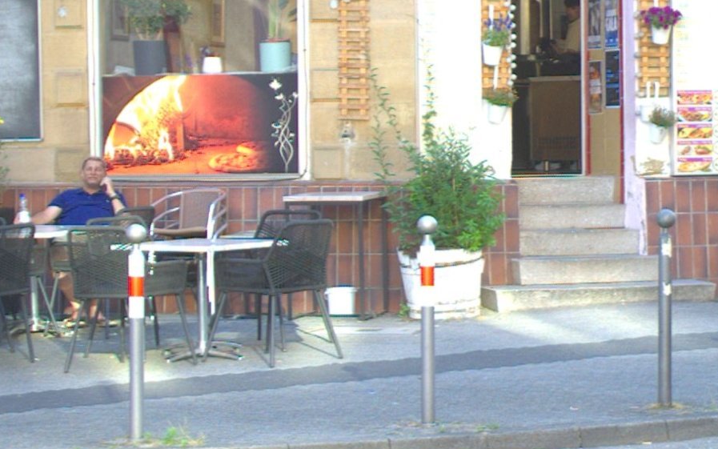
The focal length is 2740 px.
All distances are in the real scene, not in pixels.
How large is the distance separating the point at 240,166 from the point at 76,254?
6.27 ft

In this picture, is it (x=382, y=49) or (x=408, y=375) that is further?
(x=382, y=49)

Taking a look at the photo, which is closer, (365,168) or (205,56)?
(365,168)

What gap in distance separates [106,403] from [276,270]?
1877mm

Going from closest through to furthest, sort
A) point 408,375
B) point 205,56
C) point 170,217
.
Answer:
1. point 408,375
2. point 170,217
3. point 205,56

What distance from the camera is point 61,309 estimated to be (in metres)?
19.4

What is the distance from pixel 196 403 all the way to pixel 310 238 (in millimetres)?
5308

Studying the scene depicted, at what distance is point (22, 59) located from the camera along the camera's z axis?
21.4 m

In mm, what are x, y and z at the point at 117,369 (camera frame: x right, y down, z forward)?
(-1496, 891, 17104)

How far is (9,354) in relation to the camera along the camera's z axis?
1808cm

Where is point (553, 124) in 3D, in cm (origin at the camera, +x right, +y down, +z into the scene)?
(177, -91, 2489)

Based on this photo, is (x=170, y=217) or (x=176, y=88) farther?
(x=176, y=88)

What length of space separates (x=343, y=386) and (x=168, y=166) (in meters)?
5.46

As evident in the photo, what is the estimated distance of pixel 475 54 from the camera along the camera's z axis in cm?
2024

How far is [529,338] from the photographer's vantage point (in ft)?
59.8

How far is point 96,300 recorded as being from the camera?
19.8 metres

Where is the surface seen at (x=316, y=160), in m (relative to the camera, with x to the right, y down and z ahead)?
(-0.32, -0.48, 20.69)

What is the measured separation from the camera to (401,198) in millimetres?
19948

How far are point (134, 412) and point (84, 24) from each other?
681cm

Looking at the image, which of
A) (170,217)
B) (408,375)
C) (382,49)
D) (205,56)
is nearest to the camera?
(408,375)

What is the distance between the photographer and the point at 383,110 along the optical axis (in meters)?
20.4

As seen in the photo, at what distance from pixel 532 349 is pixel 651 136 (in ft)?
12.2

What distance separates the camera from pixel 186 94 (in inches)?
828
